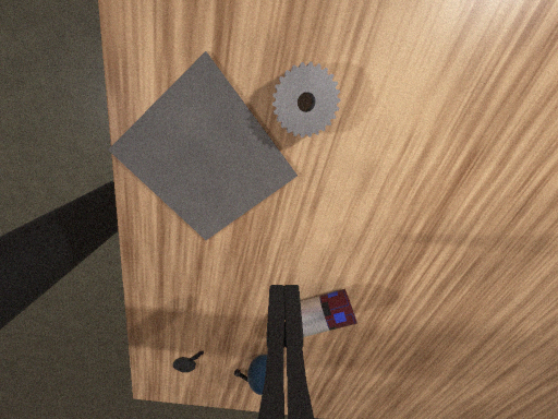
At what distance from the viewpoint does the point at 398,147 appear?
171 millimetres

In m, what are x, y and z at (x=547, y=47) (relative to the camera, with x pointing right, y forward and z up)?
(0.173, 0.143, 0.104)

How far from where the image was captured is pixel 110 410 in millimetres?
1720

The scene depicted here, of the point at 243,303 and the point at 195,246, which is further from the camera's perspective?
the point at 243,303

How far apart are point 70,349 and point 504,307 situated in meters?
2.059

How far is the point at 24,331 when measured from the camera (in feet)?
4.261

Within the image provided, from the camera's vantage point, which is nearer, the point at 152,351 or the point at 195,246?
the point at 195,246

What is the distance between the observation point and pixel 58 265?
31.0 cm

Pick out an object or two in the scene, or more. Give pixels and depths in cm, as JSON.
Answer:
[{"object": "tile", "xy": [204, 151], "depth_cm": 16.8}, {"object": "ball", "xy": [257, 373], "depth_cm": 25.3}, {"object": "battery", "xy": [327, 313], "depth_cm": 21.1}, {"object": "key", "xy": [186, 362], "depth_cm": 28.4}, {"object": "gear", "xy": [320, 93], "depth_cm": 13.9}]

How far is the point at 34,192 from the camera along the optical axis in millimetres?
919

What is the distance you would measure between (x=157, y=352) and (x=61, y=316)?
1502 millimetres

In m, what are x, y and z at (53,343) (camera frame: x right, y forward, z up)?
(-1.364, 1.350, -0.809)

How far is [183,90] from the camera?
15.0 centimetres

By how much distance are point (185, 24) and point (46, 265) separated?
35.0 centimetres

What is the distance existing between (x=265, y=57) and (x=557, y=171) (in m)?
0.247

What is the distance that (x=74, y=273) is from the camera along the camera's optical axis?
3.646 ft

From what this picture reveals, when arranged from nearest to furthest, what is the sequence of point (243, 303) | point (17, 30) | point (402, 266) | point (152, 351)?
1. point (402, 266)
2. point (243, 303)
3. point (152, 351)
4. point (17, 30)

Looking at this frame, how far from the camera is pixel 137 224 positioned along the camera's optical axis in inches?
7.78
